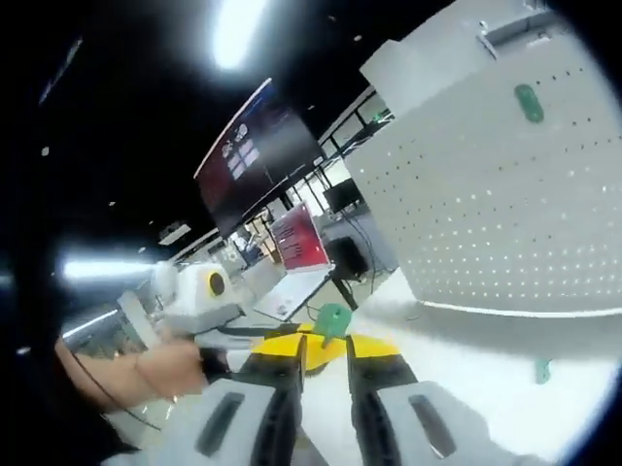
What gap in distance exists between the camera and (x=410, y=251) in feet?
1.255

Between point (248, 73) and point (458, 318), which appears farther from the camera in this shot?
point (248, 73)

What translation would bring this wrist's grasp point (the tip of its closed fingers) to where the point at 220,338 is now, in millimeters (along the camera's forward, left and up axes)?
(26, 105, -35)

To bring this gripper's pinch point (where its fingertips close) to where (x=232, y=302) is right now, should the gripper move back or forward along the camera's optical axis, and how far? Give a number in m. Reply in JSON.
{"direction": "forward", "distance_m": 0.073}

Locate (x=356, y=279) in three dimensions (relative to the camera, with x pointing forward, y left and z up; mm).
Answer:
(2705, -436, -547)

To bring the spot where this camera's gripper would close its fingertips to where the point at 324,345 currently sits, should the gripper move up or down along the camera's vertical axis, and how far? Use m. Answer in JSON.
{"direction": "down", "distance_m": 0.029}

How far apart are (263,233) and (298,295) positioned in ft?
14.218

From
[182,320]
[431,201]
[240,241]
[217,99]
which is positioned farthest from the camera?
[240,241]

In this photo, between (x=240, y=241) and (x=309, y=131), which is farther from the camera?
(x=240, y=241)

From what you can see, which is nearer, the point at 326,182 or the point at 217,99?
the point at 217,99

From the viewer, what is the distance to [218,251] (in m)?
5.662

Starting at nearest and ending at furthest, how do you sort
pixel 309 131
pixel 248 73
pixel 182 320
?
pixel 182 320, pixel 309 131, pixel 248 73

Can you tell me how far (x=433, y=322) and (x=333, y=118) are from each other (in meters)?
4.465

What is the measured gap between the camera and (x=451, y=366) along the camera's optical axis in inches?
9.43

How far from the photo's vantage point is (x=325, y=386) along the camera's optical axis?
353mm

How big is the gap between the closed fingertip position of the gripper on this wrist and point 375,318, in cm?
42.0

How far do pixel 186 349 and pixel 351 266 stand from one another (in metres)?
2.634

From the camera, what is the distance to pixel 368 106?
333.2cm

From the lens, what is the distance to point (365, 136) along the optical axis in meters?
3.881

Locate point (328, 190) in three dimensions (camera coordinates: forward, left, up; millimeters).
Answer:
(2936, -63, 690)

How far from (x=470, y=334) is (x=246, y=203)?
0.772m

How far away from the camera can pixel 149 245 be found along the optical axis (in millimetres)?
4034

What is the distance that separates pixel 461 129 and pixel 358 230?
2347 mm

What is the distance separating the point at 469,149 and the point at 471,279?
8.54 inches

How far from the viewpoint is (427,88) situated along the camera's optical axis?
182.9 cm

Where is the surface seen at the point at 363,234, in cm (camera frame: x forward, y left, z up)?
(263.0, -52.0, 5.0)

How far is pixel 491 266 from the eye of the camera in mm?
240
